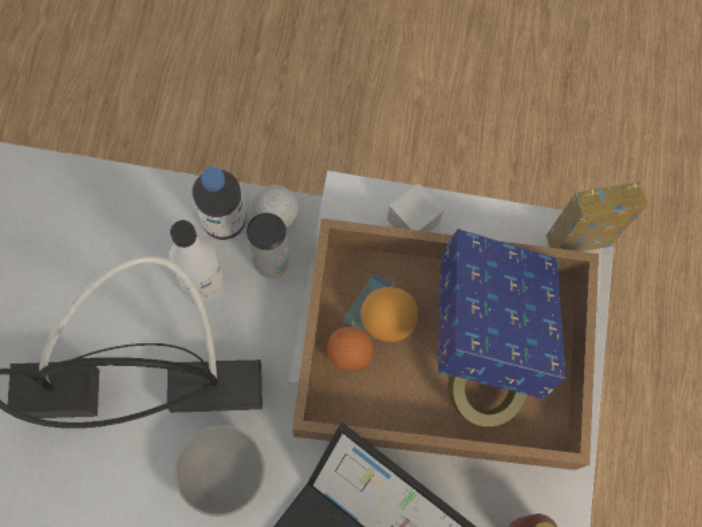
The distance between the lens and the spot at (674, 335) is 219 cm.
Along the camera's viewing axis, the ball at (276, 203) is 134 cm out.
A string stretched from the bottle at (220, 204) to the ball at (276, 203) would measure 9 cm.
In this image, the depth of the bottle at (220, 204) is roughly 128 cm.
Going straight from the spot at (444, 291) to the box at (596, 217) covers 23 cm.
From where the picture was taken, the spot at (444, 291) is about 126 cm away.
